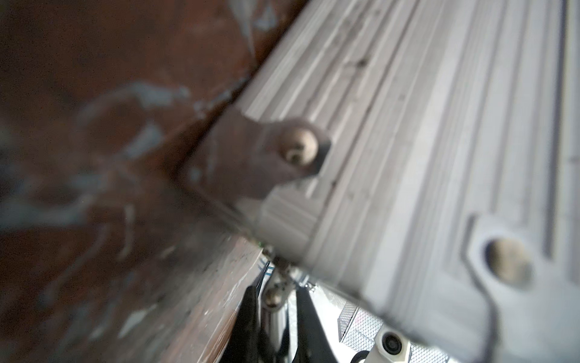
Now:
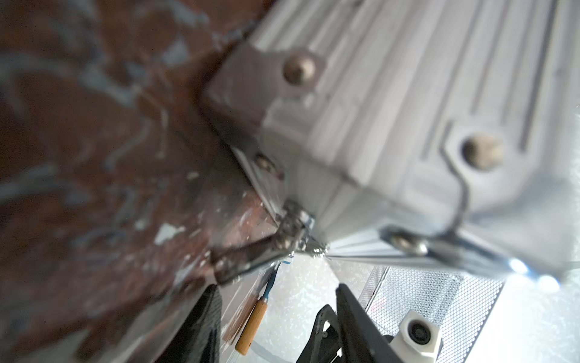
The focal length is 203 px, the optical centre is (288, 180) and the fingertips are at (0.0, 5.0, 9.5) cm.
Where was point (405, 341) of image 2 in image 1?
[379, 352]
